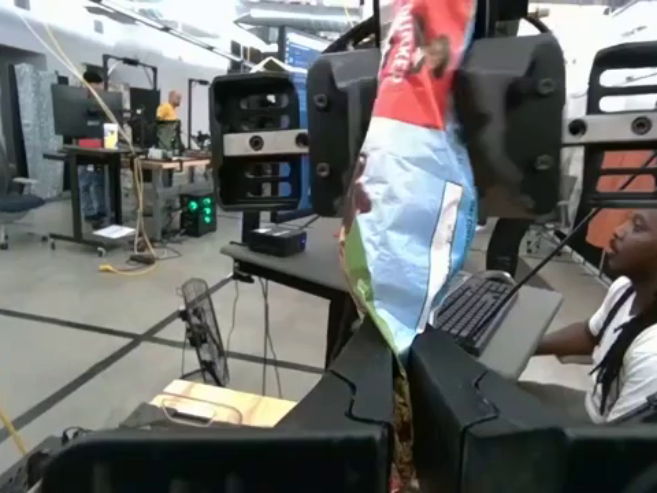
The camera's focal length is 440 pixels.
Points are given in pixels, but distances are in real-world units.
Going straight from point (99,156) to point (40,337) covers 212 centimeters.
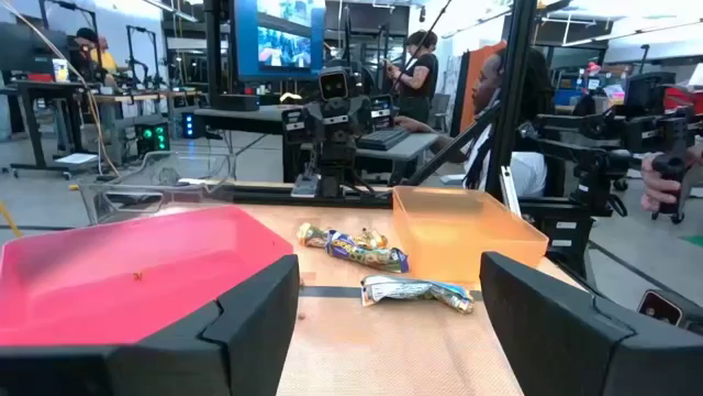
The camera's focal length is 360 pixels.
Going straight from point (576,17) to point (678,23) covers 108 centimeters.
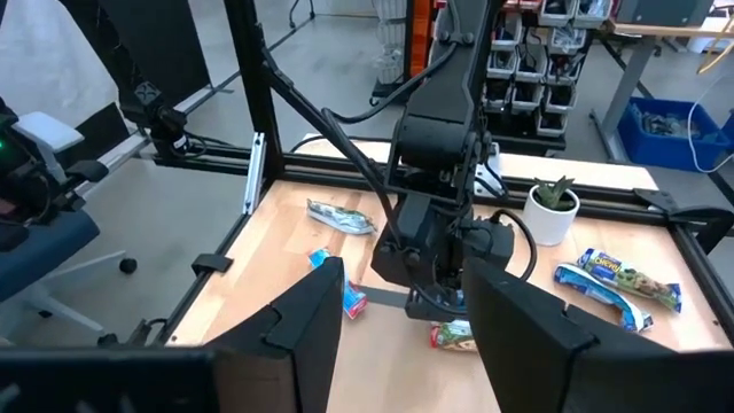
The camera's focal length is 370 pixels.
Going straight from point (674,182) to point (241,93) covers 307 centimeters.
